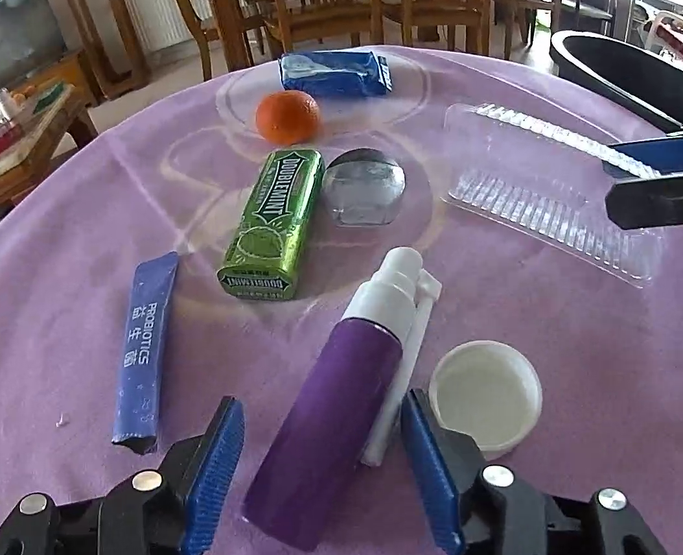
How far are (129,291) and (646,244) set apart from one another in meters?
0.250

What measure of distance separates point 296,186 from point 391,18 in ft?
6.354

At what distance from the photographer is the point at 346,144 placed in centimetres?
22.4

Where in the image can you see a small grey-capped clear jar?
[363,187]

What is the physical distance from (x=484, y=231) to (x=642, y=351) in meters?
0.086

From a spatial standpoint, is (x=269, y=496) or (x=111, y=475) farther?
(x=111, y=475)

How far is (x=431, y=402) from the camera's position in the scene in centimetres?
10.5

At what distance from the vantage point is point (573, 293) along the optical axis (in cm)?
14.3

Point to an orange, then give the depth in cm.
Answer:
(288, 116), 21.6 cm

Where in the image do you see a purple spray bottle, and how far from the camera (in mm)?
(326, 424), 98 mm

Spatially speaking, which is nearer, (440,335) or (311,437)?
(311,437)

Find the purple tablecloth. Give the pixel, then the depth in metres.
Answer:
(624, 456), 0.099 metres

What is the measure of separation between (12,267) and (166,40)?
341.2 cm

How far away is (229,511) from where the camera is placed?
10.4 centimetres

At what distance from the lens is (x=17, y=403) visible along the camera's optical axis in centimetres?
13.2

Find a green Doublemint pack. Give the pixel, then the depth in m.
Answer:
(271, 226), 0.154 m

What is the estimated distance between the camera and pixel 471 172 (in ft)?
0.649

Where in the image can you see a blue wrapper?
[335,74]

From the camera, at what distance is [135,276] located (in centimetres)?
16.5

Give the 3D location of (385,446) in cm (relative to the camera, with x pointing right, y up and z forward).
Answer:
(1.3, -4.9, 10.9)

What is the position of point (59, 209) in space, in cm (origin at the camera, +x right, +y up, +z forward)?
(-19.2, 5.0, 22.2)

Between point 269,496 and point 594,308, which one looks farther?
point 594,308

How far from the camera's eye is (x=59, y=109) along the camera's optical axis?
140.4 centimetres
